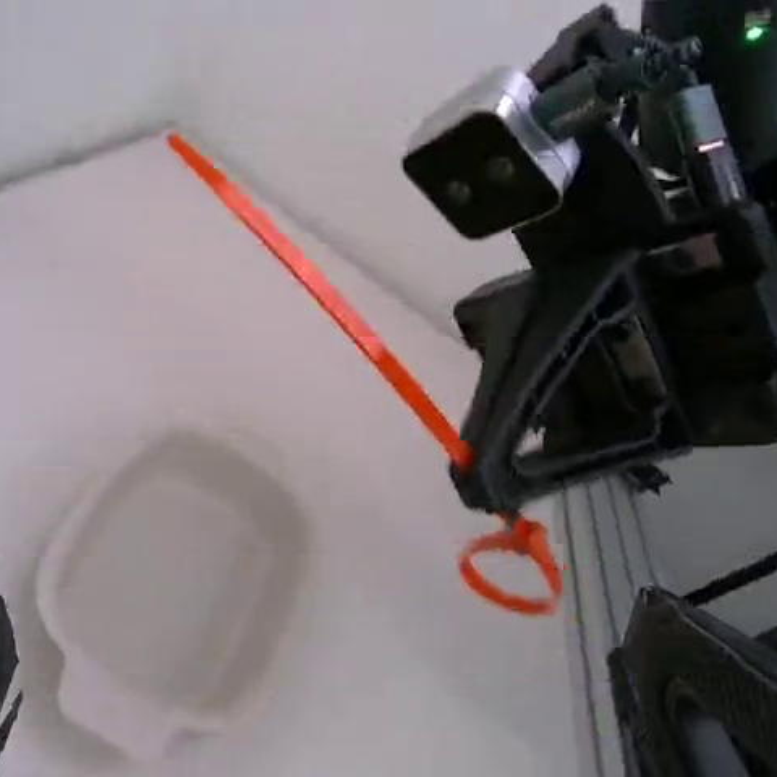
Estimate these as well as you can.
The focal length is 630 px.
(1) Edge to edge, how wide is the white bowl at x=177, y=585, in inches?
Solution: Roughly 5.6in.
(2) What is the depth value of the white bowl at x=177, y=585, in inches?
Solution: 15.6in or so.
